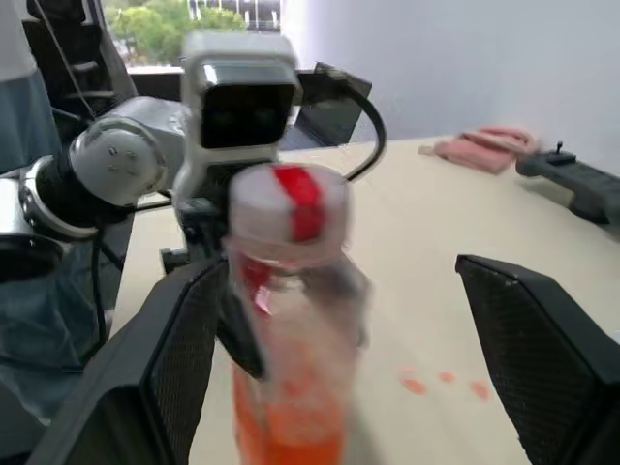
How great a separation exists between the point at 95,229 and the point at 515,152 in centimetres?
78.3

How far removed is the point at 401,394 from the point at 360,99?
25.3cm

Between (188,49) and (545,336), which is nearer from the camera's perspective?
(545,336)

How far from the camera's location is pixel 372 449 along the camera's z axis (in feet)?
0.957

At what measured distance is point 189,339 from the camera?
73 millimetres

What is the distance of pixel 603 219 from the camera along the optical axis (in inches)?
22.63

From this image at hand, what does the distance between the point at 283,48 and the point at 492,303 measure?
0.462ft

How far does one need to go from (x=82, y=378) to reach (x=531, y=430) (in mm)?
81

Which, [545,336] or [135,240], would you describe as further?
[135,240]

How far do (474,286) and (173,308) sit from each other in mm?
71

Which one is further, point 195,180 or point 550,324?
point 195,180

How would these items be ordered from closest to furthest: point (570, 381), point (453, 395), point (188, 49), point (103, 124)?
point (570, 381) → point (188, 49) → point (103, 124) → point (453, 395)

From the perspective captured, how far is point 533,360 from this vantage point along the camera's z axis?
0.234 ft

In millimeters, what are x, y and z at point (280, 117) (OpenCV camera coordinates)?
(-11, -54, 176)

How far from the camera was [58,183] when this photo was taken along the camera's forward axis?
28.0cm

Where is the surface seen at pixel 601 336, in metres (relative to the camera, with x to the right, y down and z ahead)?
(0.051, 0.017, 0.064)

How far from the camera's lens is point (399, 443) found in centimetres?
29.7

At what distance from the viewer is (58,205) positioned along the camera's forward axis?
0.287 metres

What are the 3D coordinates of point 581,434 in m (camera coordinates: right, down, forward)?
(0.046, 0.033, 0.062)

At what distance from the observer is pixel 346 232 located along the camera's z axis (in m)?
0.134

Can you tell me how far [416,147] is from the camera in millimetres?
835

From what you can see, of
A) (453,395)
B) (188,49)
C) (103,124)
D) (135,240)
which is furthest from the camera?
(135,240)

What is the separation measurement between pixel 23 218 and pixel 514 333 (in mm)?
336
